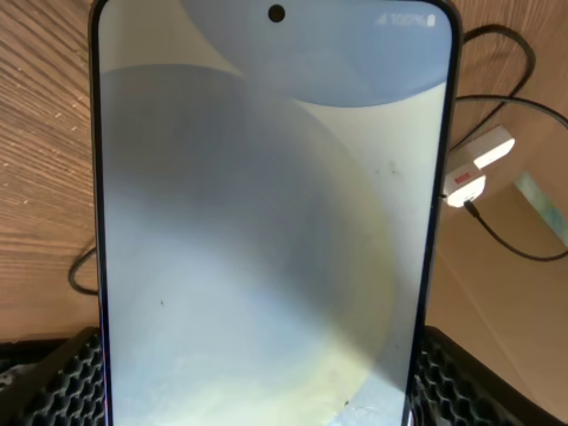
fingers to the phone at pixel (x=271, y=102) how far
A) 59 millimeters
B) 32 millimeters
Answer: A) 59 millimeters
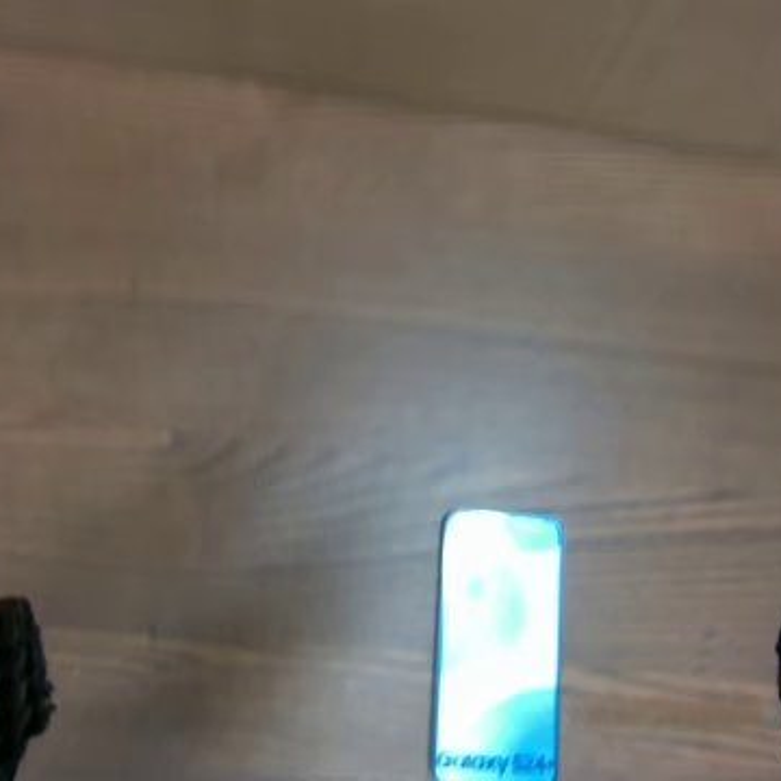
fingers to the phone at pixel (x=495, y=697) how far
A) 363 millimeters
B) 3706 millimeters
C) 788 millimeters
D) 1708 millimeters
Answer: A) 363 millimeters
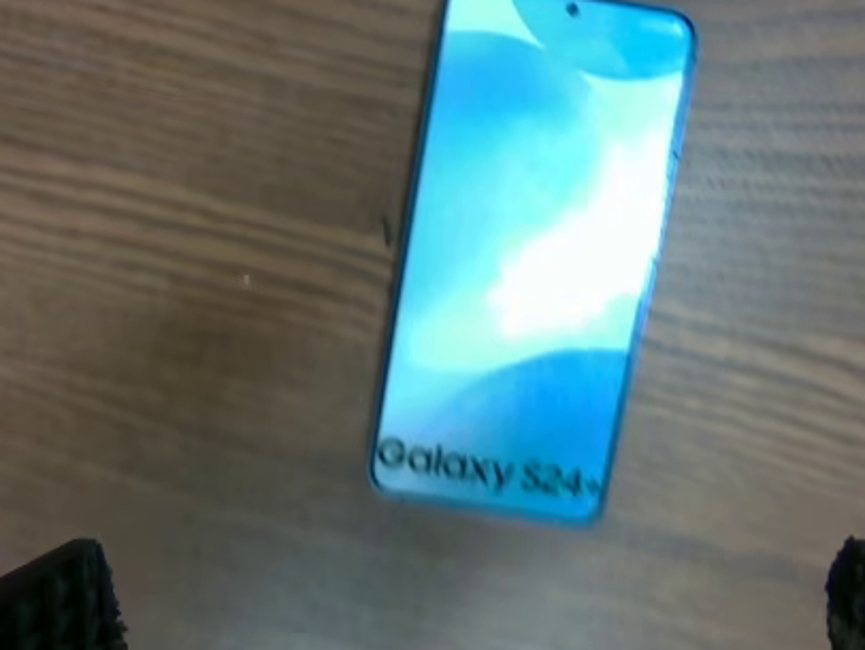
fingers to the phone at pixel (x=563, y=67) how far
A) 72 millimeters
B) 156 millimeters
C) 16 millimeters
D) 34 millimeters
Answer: B) 156 millimeters
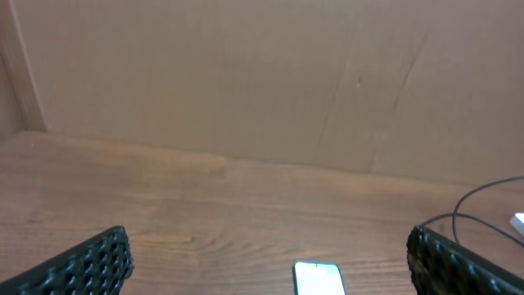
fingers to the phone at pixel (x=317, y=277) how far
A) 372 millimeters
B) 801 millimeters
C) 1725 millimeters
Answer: A) 372 millimeters
